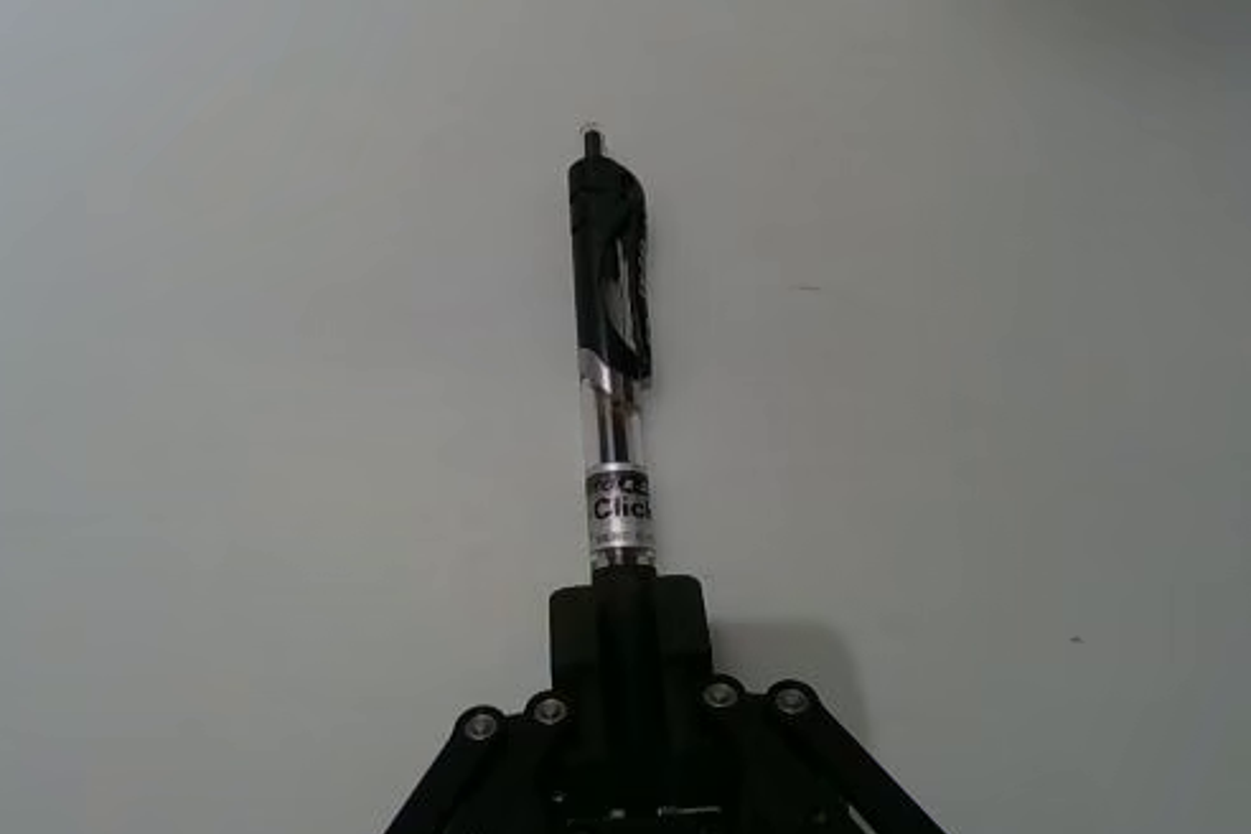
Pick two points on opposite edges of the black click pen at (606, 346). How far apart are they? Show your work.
Actual size ≈ 1.3 cm
Edge pixels: (580, 347), (649, 345)
Apparent size = √((649 - 580)² + (347 - 345)²) = 69 px
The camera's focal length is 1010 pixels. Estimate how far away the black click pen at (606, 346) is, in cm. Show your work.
Distance = focal length × actual size / apparent size = 1010 × 1.3 / 69 = 19.0 cm
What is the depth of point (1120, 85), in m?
0.22
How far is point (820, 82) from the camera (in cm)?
22.4
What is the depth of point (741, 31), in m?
0.23
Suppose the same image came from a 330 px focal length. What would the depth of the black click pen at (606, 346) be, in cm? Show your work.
Distance = focal length × actual size / apparent size = 330 × 1.3 / 69 = 6.2 cm
